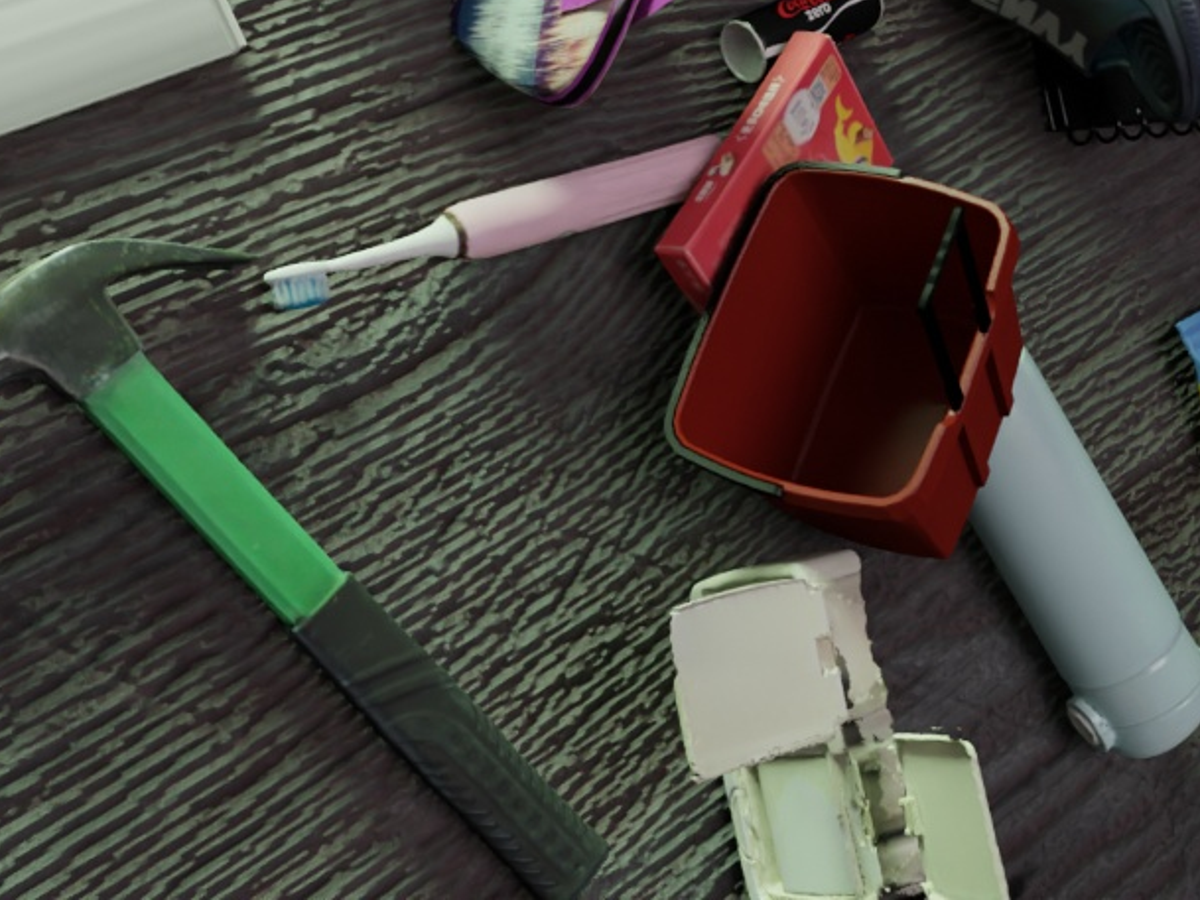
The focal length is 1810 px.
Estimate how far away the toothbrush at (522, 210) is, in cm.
75.5
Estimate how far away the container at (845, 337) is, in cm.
73.6
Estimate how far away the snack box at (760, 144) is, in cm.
81.6
